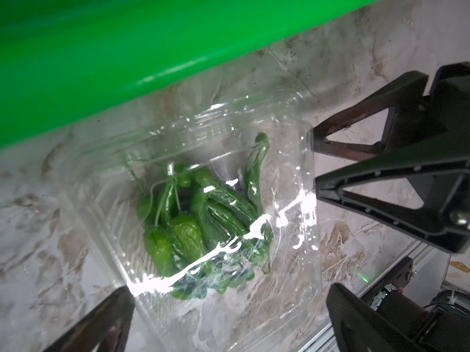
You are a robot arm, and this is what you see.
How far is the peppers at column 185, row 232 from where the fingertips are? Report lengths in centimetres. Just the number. 6.2
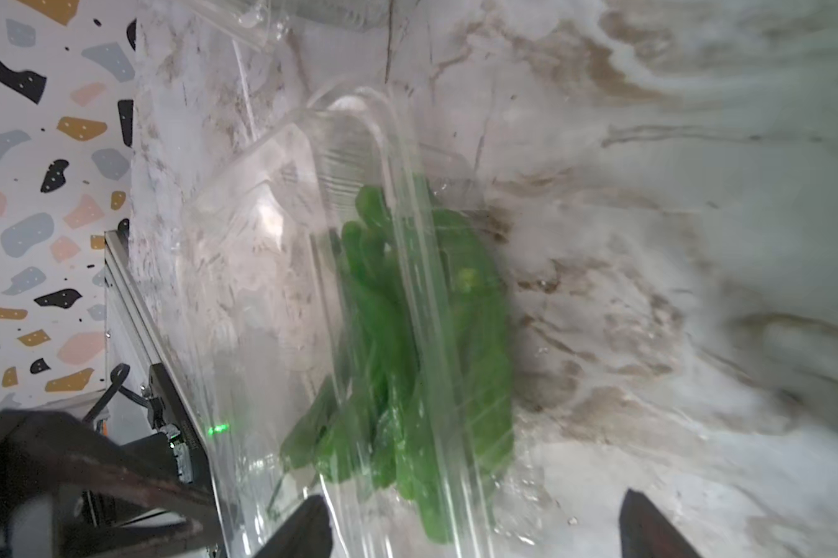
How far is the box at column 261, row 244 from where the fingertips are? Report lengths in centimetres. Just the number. 24.1
